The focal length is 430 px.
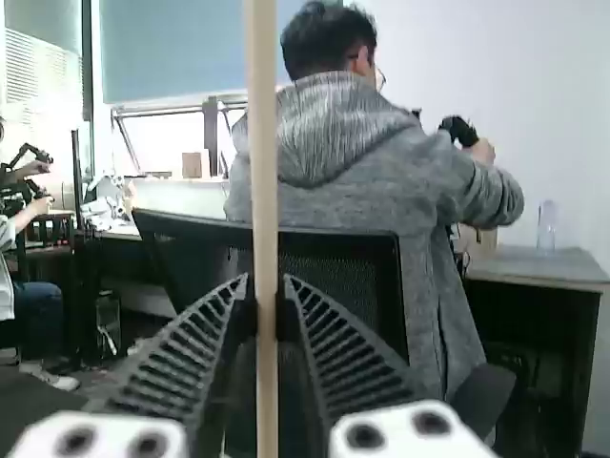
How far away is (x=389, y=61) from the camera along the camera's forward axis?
1.645m

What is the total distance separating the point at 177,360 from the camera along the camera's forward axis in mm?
97

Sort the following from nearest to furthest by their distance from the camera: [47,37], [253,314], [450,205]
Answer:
[253,314] → [450,205] → [47,37]

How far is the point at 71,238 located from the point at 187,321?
2.239 metres

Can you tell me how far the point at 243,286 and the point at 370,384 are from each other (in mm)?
47

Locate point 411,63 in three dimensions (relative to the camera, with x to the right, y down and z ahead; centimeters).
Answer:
(41.1, -58.9, 159.9)

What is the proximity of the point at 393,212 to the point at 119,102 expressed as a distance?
235.9cm

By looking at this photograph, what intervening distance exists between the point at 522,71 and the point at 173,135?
1.677 meters

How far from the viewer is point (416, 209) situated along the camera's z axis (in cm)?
60.4

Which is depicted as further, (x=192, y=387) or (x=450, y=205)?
(x=450, y=205)

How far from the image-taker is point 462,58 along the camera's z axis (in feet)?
4.925

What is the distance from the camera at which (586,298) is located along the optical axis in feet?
3.896

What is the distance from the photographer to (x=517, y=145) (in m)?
1.428

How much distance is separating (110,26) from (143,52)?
33.5cm

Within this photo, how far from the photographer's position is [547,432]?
1268mm

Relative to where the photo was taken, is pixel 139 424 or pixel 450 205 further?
pixel 450 205

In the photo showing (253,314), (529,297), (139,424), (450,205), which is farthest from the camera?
(529,297)

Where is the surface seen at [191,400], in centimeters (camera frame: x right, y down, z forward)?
(-2.2, 3.6, 8.9)

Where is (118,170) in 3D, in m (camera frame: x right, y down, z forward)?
(-1.060, -0.311, 2.542)

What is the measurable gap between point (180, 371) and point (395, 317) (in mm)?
449

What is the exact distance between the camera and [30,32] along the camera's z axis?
2.396 m

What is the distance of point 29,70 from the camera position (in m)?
2.381

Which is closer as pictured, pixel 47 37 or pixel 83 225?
pixel 83 225
